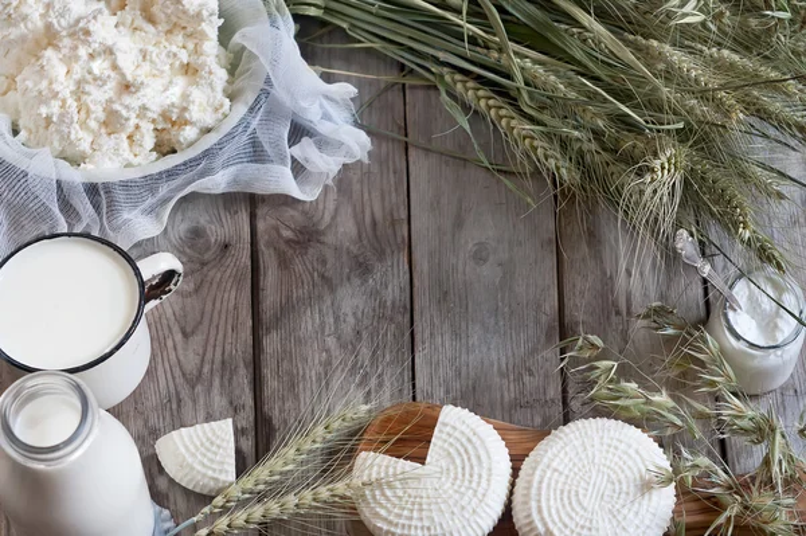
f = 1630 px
the white cheese wedge at (200,457) span across ... 50 millimetres
the glass jar at (751,351) width across ... 65 millimetres
the glass jar at (751,351) z distance from camera ... 1072 millimetres
